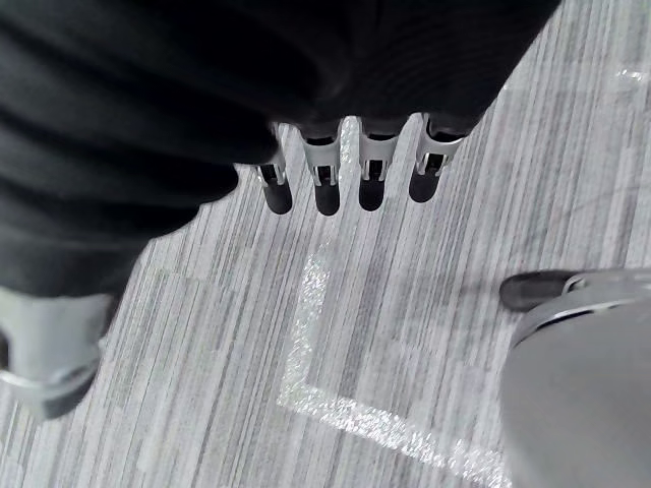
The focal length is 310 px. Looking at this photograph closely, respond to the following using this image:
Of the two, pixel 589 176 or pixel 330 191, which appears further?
pixel 589 176

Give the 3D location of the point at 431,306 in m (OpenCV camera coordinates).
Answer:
(0.199, 0.088, 0.536)

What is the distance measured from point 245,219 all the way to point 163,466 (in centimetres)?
59.4

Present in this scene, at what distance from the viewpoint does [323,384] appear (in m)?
0.59

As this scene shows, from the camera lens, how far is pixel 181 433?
2.264 ft

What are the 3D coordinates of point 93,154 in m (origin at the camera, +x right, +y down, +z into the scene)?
(-0.040, -0.018, 0.055)

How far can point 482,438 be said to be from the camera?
1.577 feet

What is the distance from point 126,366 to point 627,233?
40.82 inches

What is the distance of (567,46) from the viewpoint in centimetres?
51.7

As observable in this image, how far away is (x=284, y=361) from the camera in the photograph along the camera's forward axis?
62.2cm

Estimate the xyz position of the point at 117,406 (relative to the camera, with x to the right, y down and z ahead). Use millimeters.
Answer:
(-497, 373, 758)

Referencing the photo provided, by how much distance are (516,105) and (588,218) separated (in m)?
0.22

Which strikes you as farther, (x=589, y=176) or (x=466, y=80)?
(x=589, y=176)

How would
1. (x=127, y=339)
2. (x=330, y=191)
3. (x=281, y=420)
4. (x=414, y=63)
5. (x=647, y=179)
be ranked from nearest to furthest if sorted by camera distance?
(x=414, y=63) < (x=330, y=191) < (x=647, y=179) < (x=281, y=420) < (x=127, y=339)

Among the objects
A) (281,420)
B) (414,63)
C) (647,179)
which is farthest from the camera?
(281,420)

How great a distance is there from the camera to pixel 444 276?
21.04 inches

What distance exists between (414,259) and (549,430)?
0.39 meters

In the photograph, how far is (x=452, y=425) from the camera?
50.2 centimetres

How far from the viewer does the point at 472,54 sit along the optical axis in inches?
2.44

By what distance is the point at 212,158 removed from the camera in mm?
66

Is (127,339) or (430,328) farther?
(127,339)

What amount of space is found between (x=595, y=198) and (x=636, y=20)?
0.32 m

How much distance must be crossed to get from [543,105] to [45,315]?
0.69 meters
